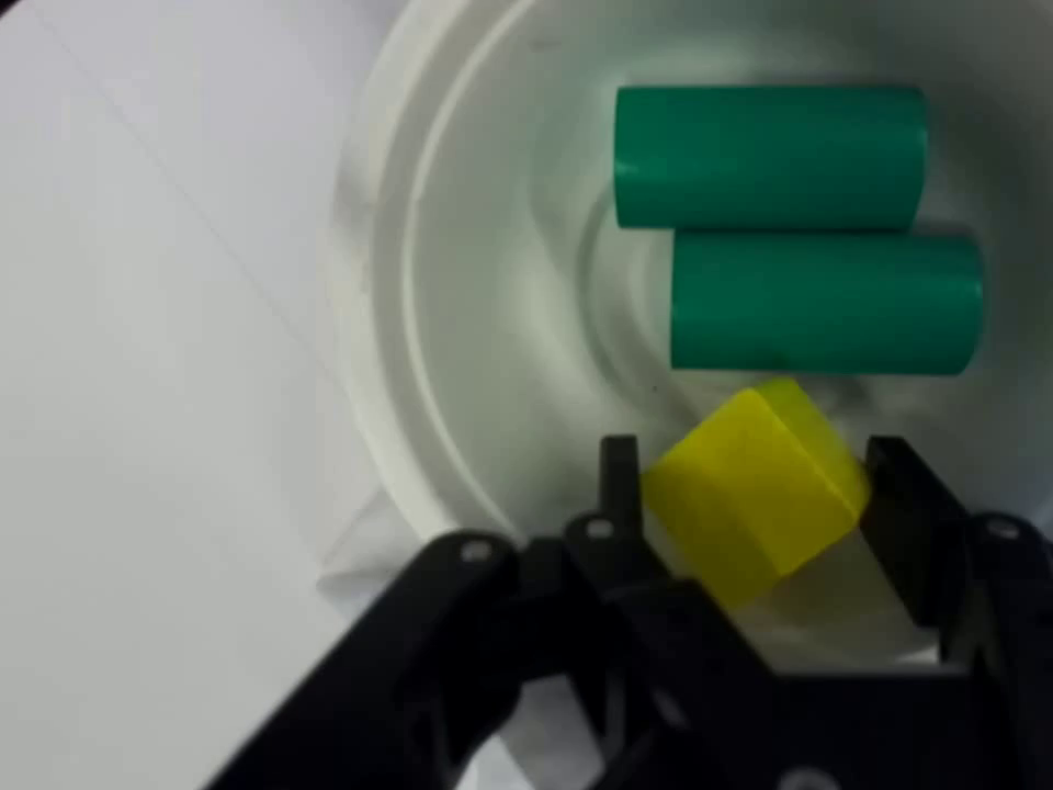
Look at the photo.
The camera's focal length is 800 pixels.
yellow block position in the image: [761, 493]
